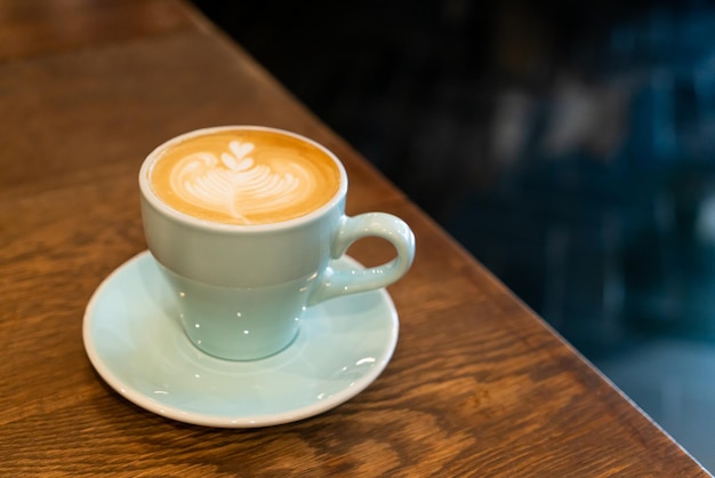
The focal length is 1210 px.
Taking depth into account, the saucer seen at 226,384 and the latte coffee seen at 244,176 are nine centimetres apart.
The image puts the latte coffee at a depth of fifty-five centimetres.
The real-world distance between pixel 250,197 and the coffee cup seen at 256,236 is approximately three centimetres.
Pixel 362,348 and the cup rim seen at 224,225 are nine centimetres apart.
The camera is separated from the cup rim seen at 224,225 by fifty-one centimetres.
The distance from the camera to the coffee cup seen at 256,236 is fifty-one centimetres.
From where the picture was taken, pixel 250,197 is about fifty-four centimetres away.
